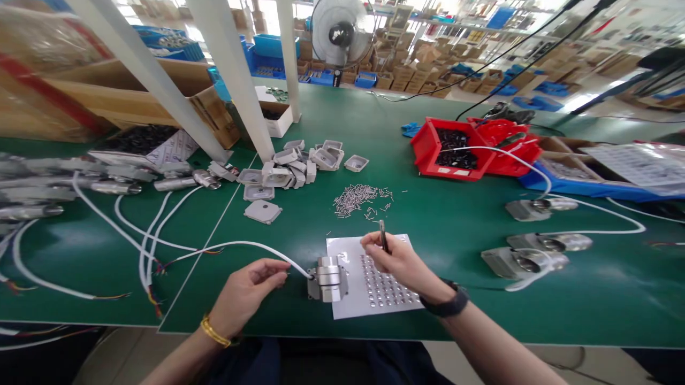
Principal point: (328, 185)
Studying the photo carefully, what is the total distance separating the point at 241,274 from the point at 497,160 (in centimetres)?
73.8

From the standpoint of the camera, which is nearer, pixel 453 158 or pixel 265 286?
pixel 265 286

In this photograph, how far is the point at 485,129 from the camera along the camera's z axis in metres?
0.514

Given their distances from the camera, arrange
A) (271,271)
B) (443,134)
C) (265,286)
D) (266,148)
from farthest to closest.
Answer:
(443,134)
(266,148)
(271,271)
(265,286)

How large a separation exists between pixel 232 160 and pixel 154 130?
188mm

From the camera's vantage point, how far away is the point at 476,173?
18.66 inches

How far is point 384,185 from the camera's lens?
47.4 cm

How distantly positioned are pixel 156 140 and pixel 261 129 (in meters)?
0.287

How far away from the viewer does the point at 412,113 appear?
951mm

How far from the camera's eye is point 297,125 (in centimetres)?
64.5

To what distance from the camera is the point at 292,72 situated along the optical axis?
1.610ft

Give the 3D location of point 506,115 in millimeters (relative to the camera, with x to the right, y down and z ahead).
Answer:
(824, -433, 770)

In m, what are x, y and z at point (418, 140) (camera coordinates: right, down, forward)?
(0.311, -0.211, 0.579)

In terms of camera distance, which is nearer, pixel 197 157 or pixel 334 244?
pixel 334 244

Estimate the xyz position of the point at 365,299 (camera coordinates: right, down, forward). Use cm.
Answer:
(6.4, 26.8, 29.3)

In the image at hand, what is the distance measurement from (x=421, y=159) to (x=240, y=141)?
1.882 ft

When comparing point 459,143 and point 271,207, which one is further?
point 459,143

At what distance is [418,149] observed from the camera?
573 millimetres

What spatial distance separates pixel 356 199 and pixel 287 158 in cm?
21.7

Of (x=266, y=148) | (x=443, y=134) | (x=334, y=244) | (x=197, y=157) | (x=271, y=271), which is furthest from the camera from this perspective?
(x=443, y=134)

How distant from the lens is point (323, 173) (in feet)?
1.616

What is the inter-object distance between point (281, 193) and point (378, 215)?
25.3 centimetres

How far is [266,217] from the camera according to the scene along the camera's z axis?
0.354 metres
